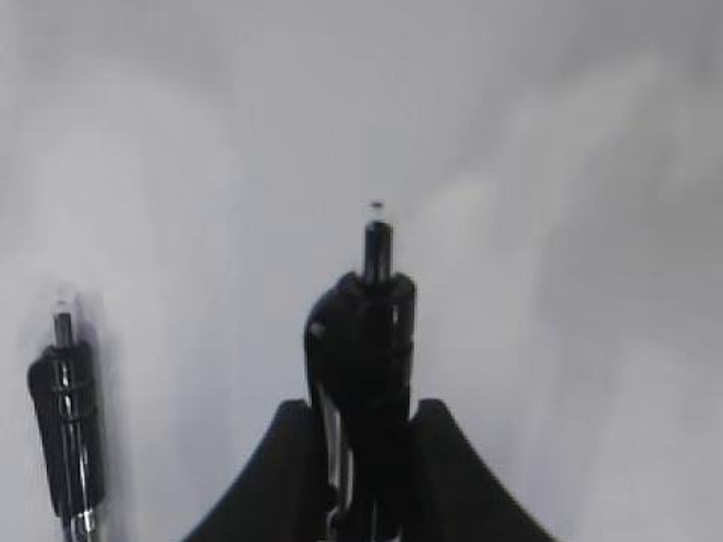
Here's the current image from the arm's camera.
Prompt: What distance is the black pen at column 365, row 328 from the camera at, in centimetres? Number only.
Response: 10.2

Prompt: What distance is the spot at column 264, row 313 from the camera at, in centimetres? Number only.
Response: 18.5

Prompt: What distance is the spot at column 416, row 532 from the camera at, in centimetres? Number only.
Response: 9.7

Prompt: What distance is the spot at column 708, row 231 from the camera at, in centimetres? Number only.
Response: 17.6

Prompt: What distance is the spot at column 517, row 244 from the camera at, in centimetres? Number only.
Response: 17.8

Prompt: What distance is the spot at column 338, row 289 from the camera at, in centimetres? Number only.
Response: 10.6

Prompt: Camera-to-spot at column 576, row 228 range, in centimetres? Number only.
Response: 17.7

